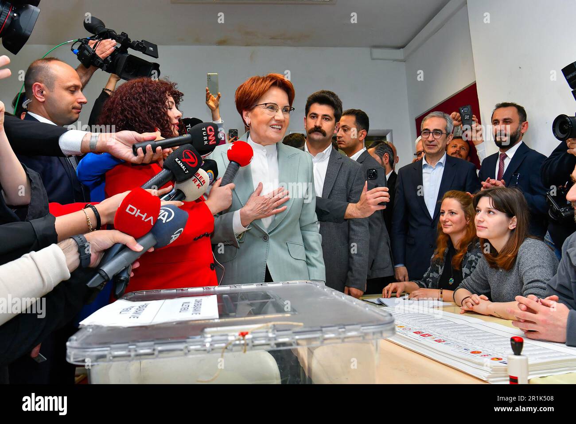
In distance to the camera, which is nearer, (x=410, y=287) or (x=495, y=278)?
(x=495, y=278)

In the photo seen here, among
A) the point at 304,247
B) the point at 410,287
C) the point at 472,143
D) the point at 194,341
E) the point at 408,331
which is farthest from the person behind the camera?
the point at 472,143

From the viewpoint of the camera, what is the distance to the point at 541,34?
3.49 metres

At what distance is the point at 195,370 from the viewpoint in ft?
2.29

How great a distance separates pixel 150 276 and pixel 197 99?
4913mm

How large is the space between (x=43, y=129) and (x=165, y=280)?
59 cm

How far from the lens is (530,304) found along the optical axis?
52.3 inches

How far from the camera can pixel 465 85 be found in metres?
4.80

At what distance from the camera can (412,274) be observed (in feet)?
9.62

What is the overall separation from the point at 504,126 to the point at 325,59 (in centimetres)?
323

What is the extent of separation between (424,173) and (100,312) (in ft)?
9.27

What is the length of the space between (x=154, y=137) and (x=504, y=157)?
9.16 ft

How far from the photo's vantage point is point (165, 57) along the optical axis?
5812mm

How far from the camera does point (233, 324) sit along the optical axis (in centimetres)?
62

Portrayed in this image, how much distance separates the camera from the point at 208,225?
4.46 feet

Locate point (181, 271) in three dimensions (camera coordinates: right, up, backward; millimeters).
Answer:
(-314, -177, -1334)

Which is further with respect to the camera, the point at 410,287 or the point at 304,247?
the point at 410,287

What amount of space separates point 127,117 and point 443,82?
4.68m

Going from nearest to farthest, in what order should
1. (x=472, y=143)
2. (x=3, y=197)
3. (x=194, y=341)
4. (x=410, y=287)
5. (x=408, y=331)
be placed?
(x=194, y=341) → (x=3, y=197) → (x=408, y=331) → (x=410, y=287) → (x=472, y=143)

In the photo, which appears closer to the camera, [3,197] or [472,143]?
[3,197]

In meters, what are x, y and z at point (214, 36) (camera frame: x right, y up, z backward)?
(-0.92, 2.18, -5.60)

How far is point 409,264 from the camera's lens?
116 inches

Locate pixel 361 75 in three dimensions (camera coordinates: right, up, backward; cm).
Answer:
(100, 186, -615)
